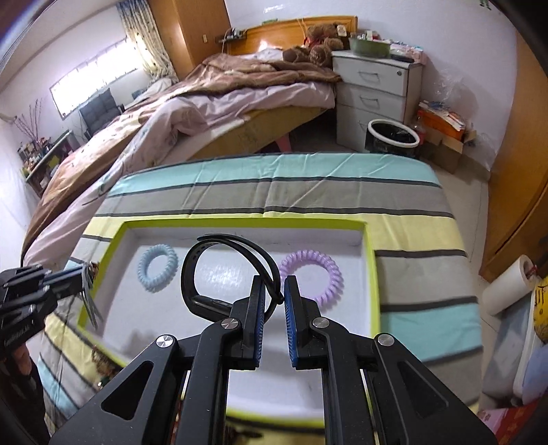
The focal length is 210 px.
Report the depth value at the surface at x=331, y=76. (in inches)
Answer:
roughly 32.1 inches
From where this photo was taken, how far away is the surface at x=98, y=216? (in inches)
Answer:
roughly 12.1 inches
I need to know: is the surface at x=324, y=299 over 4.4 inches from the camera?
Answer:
yes
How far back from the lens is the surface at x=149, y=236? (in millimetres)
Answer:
roughly 232 millimetres
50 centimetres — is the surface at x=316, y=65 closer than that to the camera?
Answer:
no
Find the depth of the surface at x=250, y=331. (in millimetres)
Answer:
roughly 75 millimetres
